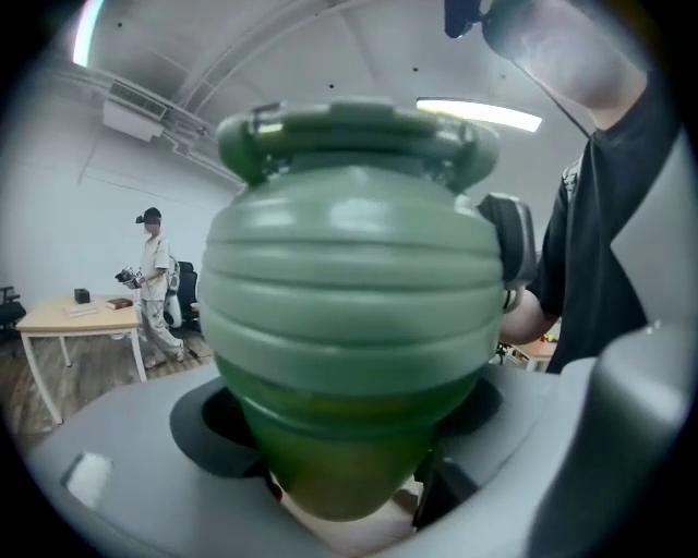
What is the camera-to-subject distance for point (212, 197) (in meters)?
2.456

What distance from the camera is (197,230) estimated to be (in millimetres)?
2344

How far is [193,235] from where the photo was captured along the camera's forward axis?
2.285m
